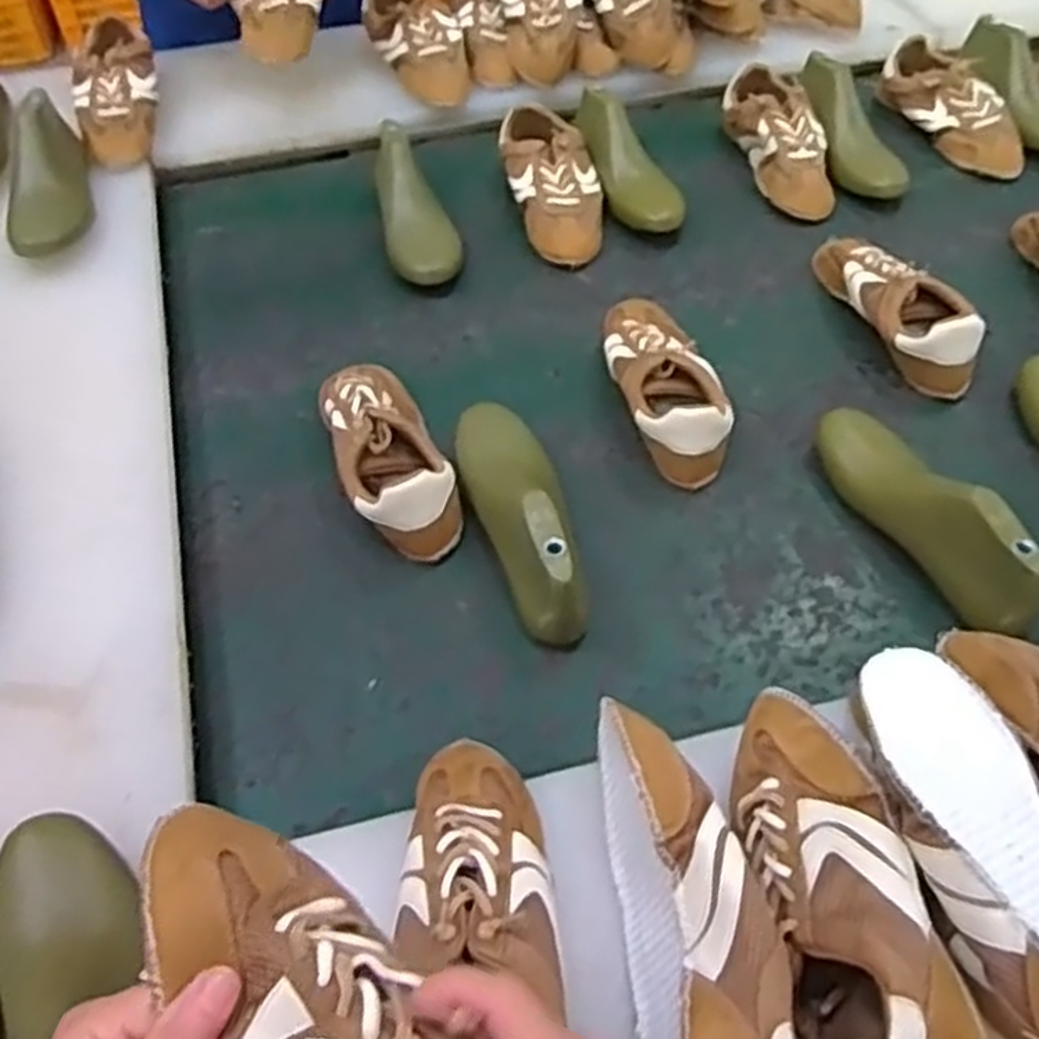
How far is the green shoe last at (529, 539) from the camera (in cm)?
76.5
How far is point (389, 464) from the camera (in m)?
0.780
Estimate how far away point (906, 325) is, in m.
0.900
